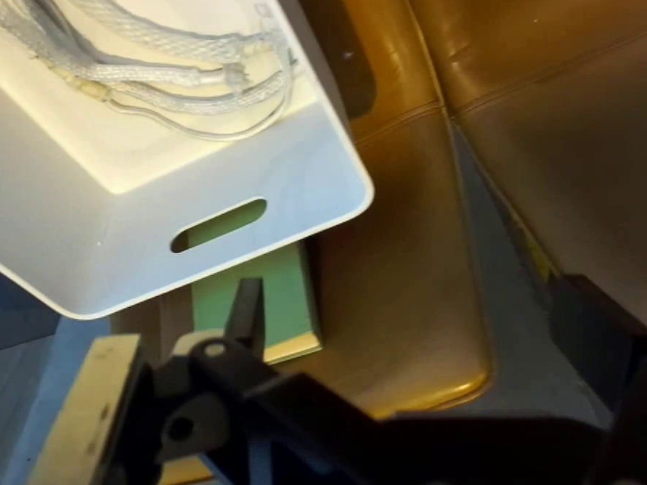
Input: Say how far point <606, 313> is from point <70, 221>.
A: 873 mm B: 1582 mm C: 482 mm
Output: C
Input: In this picture, how far from the camera is point <359, 174>?
A: 383 mm B: 649 mm C: 225 mm
Output: A
Input: Judging from the image, how far is point <124, 128> from point <359, 174>?
A: 120 mm B: 254 mm
Output: B
Input: which one is more distant point <606, 313> or point <223, 143>
A: point <606, 313> B: point <223, 143>
Output: B
Input: How much distance separates the camera from point <459, 186>?
A: 454 mm B: 183 mm C: 288 mm
Output: A
Input: Work out how far point <38, 219> is from the camera's viewpoint.
A: 739 mm B: 468 mm
Output: B
Input: How much distance separates the camera from point <70, 221>?
A: 501 mm B: 328 mm
Output: A
Input: how far point <223, 143> from point <38, 219>
A: 180 mm B: 105 mm C: 61 mm
Output: A
